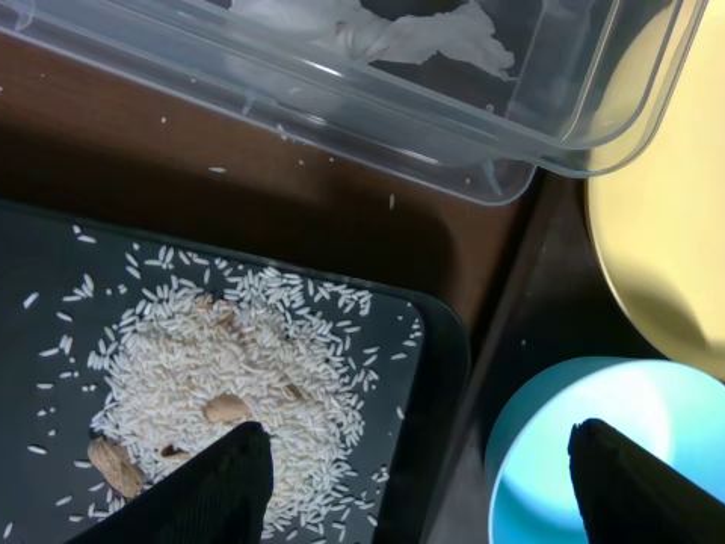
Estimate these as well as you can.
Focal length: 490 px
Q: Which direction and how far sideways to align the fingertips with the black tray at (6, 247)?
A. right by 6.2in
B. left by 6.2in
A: B.
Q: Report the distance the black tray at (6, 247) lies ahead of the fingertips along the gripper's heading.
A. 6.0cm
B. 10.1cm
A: B.
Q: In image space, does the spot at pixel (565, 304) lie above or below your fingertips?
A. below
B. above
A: B.
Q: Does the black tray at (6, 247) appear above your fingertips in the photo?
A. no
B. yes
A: B.
